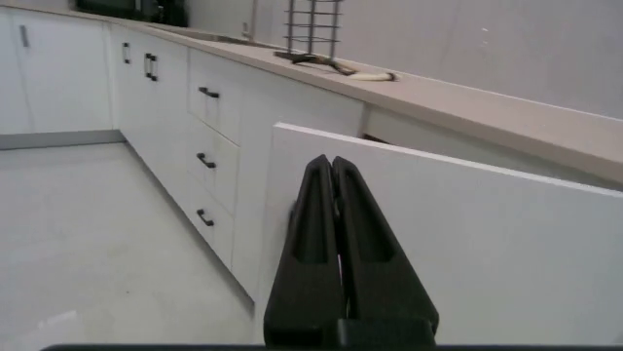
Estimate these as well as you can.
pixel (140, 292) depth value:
103.3 centimetres.
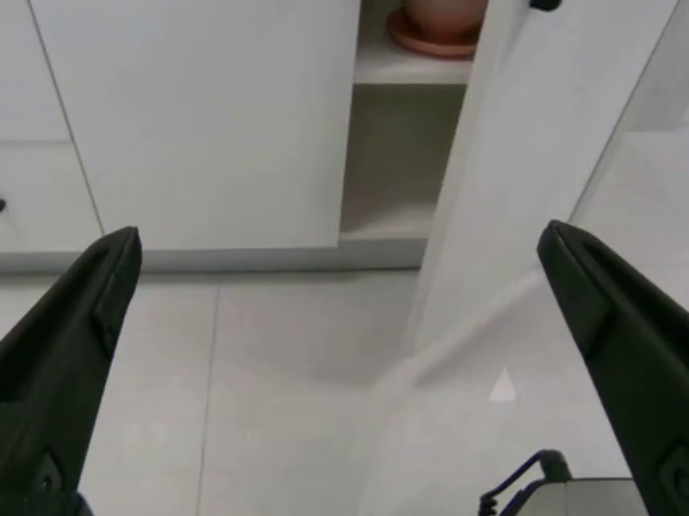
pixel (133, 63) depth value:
67.1 centimetres.
